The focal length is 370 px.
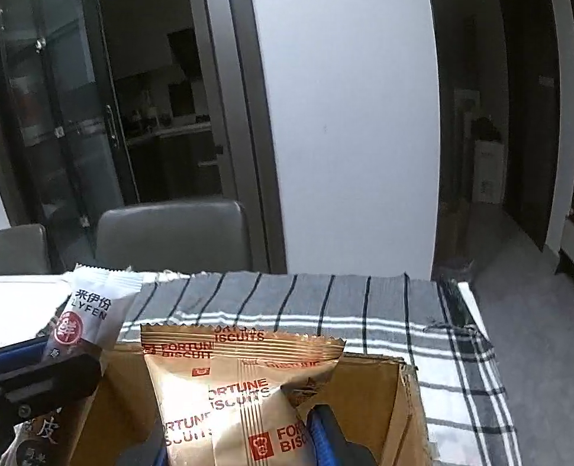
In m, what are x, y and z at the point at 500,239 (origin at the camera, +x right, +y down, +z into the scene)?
(1.595, -0.040, 2.409)

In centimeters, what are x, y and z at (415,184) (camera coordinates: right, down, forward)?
(46.1, -19.2, 126.4)

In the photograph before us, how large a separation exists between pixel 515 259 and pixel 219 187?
2.615 metres

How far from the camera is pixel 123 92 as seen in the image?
3.493 metres

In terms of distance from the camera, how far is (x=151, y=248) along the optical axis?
0.710 meters

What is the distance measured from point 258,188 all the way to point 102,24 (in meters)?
1.042

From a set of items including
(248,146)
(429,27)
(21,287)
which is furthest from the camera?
(248,146)

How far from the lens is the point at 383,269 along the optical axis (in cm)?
141.9

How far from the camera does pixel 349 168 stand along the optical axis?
1.292 metres

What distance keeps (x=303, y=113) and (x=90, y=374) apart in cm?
122.9

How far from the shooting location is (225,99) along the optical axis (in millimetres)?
1449

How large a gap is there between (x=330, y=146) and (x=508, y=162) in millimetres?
2475

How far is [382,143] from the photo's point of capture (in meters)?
1.230

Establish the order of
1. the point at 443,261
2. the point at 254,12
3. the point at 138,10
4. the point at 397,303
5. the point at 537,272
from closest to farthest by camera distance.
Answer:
the point at 397,303, the point at 254,12, the point at 443,261, the point at 537,272, the point at 138,10

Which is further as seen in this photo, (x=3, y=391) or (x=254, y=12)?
(x=254, y=12)

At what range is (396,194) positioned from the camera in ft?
4.253

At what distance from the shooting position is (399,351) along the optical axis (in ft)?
1.381

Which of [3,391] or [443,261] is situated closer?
[3,391]

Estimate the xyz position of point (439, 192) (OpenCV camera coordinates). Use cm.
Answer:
(56.6, -17.2, 127.7)

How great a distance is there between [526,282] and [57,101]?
272.5 cm

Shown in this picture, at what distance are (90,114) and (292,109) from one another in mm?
945

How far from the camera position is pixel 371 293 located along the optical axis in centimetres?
54.6

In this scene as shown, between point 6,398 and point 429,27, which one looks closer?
point 6,398
